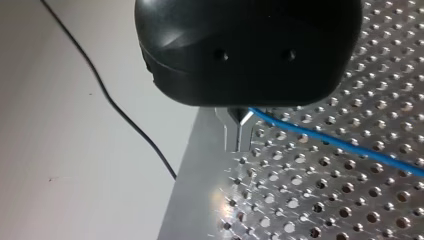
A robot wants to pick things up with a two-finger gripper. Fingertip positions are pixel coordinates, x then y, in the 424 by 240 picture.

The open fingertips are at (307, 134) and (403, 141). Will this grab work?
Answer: No

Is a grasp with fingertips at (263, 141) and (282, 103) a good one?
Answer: Yes

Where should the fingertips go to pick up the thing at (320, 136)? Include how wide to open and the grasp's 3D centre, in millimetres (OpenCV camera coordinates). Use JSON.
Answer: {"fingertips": [[265, 125], [368, 150]], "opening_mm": 90, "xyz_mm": [88, 7, 272]}

